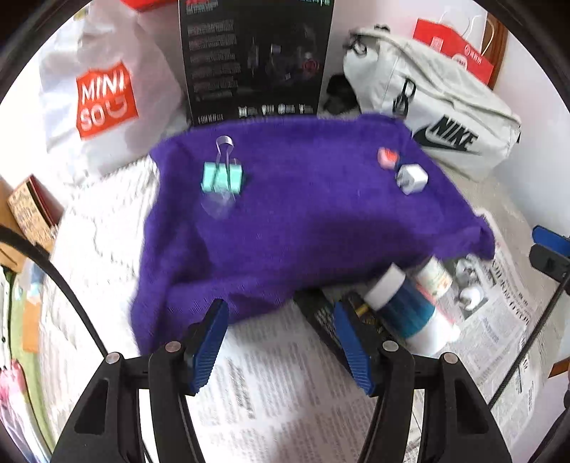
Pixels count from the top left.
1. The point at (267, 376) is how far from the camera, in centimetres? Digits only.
13.4
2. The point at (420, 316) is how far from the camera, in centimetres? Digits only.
12.6
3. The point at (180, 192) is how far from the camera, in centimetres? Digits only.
19.1
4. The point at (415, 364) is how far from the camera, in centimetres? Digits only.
6.5
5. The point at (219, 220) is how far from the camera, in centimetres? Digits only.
19.5
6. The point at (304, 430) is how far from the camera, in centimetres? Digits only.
11.1
